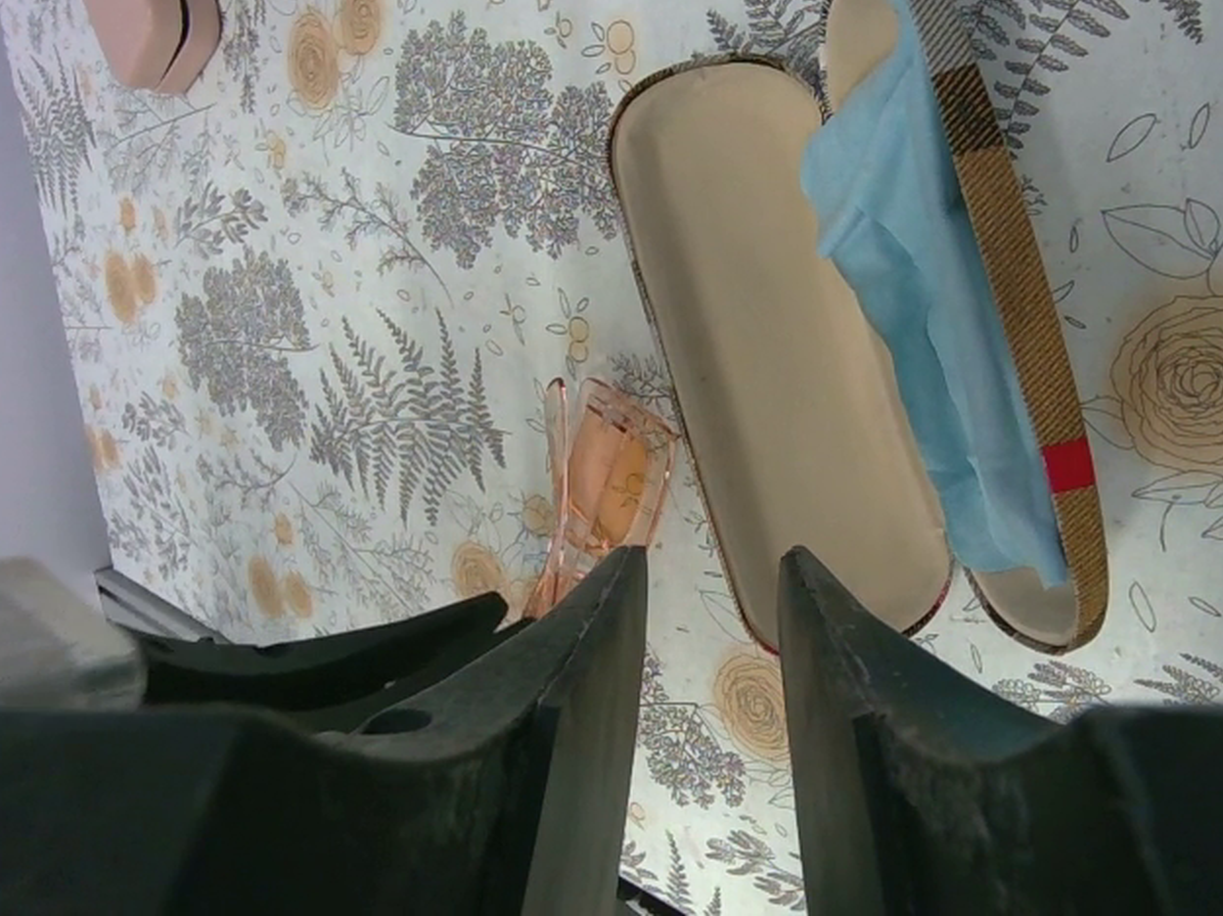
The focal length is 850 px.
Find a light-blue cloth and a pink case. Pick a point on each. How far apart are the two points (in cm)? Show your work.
Light-blue cloth: pixel (875, 173), depth ≈ 20.5 cm
Pink case: pixel (155, 20), depth ≈ 38.1 cm
Offset across the image ≈ 32.1 cm
Depth offset = 38.1 - 20.5 = 17.6 cm
Total distance = √(offset across the image² + depth offset²) = √(32.1² + 17.6²) = 36.6 cm
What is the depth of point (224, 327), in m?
0.464
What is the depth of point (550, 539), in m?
0.338
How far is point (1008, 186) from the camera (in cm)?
16.4
